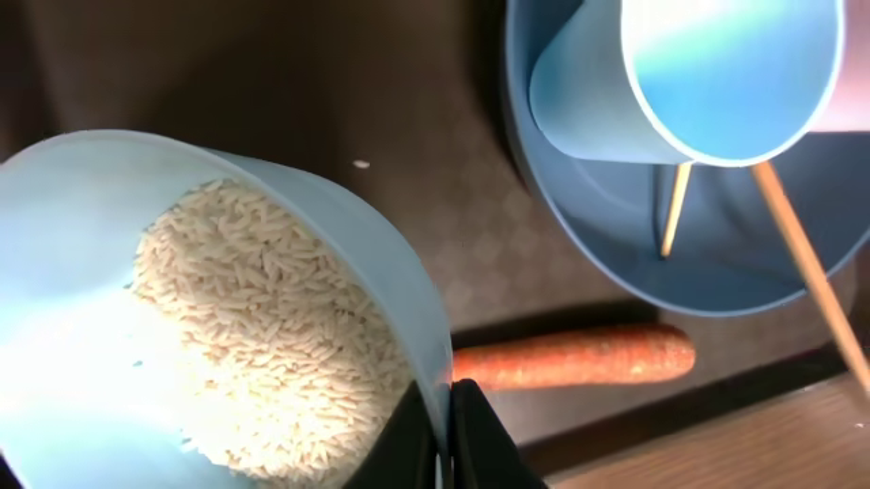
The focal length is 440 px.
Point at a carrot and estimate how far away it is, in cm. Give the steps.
Pixel: (639, 353)
Opposite edges: (572, 331), (574, 384)
Size in pixels = sqrt((574 - 572)^2 + (384 - 331)^2) = 53 px
Real size: about 2.3 cm
Distance from the camera = focal length * real size / size in pixels = 440 * 2.3 / 53 = 19.1 cm
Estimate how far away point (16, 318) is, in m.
0.103
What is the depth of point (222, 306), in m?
0.118
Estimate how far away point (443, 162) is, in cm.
19.6
